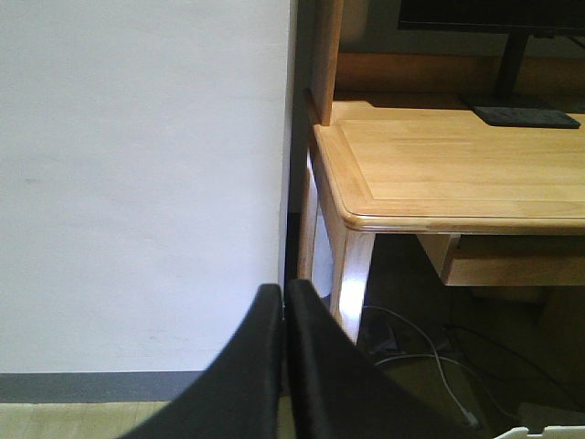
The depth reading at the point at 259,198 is 0.852 meters.
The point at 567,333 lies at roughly 1.303 meters from the camera.
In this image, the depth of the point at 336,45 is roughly 0.723 meters.
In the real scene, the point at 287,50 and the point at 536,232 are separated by 0.439 meters, point to point.
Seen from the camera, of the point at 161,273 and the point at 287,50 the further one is the point at 161,273.
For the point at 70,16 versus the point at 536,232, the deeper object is the point at 70,16.
